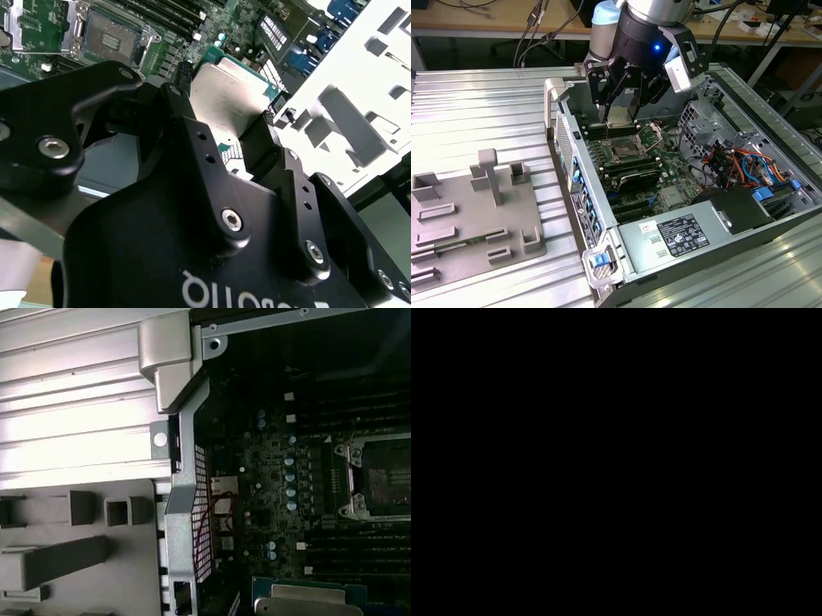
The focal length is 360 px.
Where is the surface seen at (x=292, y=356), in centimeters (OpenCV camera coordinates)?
(5.6, -6.8, 23.9)

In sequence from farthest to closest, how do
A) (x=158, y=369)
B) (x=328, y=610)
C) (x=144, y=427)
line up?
(x=144, y=427) > (x=158, y=369) > (x=328, y=610)

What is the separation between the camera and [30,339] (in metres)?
0.393

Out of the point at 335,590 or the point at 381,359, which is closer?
the point at 335,590

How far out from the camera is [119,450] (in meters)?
0.355

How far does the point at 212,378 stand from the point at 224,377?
1.31 inches

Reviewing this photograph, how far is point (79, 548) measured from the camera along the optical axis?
0.299m

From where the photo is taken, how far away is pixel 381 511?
282mm

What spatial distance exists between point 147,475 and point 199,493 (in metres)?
0.143

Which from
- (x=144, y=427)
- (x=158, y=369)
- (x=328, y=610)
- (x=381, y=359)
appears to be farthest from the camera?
(x=144, y=427)

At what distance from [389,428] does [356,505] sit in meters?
0.064

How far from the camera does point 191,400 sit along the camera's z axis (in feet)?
0.668

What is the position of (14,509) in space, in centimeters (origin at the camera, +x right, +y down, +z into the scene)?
(-21.0, 5.2, 37.1)

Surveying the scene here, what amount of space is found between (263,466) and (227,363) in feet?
0.352

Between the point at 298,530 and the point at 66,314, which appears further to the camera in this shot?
the point at 66,314

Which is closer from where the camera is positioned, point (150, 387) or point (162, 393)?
point (162, 393)

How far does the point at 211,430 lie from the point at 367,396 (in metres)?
0.130

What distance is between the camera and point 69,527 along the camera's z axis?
0.352 meters

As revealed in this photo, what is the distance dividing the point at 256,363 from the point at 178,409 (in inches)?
2.96

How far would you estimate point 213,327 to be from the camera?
0.190 meters

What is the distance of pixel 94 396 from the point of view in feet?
1.203

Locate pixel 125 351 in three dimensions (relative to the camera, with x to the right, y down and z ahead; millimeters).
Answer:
(-81, -112, 361)

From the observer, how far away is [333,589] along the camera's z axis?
6.19 inches
